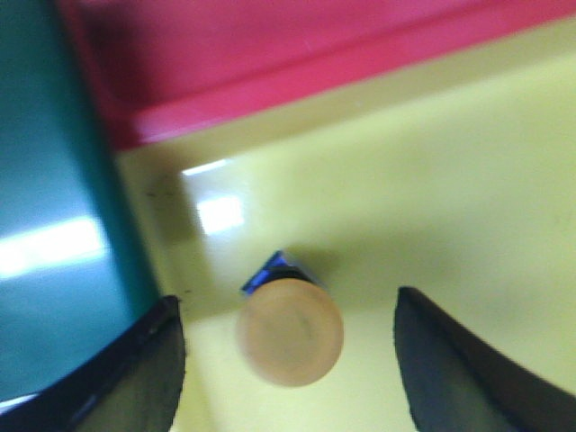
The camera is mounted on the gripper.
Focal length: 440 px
[request] Suppose the planner flips the frame vertically. Which side, right or left, holds the red tray at (175, 67)?
[reply] Left.
[request] Is the glossy yellow tray at (425, 175) neither left of the centre nor in the exact middle of the photo?
[reply] Yes.
